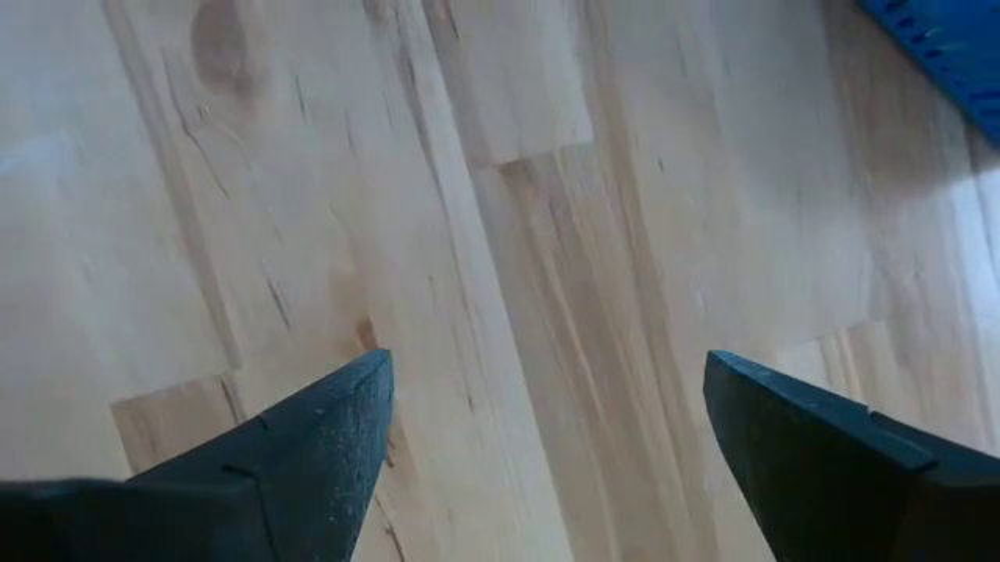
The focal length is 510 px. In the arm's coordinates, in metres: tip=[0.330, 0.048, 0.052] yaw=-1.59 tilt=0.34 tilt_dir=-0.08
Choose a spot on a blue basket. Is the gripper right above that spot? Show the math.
Blue basket: pixel (946, 30)
Where the gripper would land: (535, 333)
Offset right in the picture ≈ 0.125 m
Offset up in the picture ≈ 0.095 m
Picture right, in the arm's axes = (cos(yaw), sin(yaw)) = (cos(-1.59), sin(-1.59)) = (-0.019, -1.000)
Picture up, in the arm's axes = (-sin(yaw), cos(yaw)) = (1.000, -0.019)
Move = offset right × picture right + offset up × picture up = 0.125 × (-0.019, -1.000) + 0.095 × (1.000, -0.019) = (0.093, -0.127) m
Goal = tip + move = (0.330, 0.048) + (0.093, -0.127) = (0.423, -0.079) m
Length of the move = √(0.093² + (-0.127)²) = 0.157 m
Lined up (within 0.02 m)? 0.157 ≥ 0.02, so no
